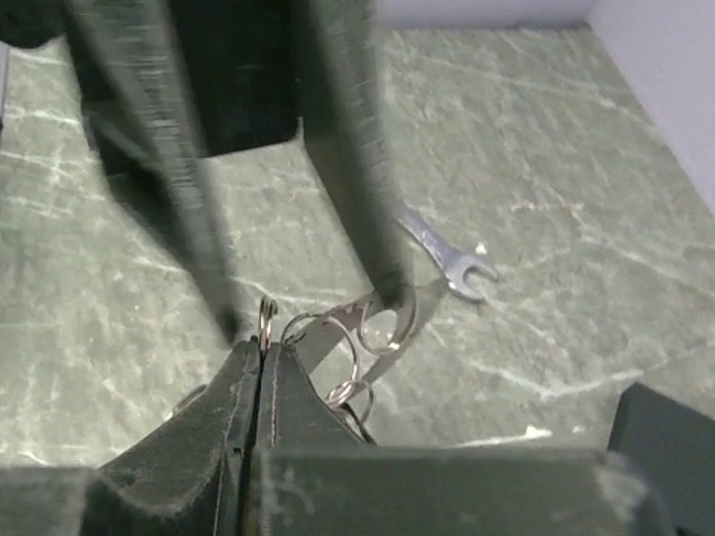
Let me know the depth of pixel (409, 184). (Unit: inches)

26.0

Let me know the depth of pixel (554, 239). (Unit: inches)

25.8

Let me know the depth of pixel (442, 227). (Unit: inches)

25.1

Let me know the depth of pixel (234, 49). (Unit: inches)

6.8

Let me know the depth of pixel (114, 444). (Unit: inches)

18.1

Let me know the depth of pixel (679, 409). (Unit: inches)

21.4

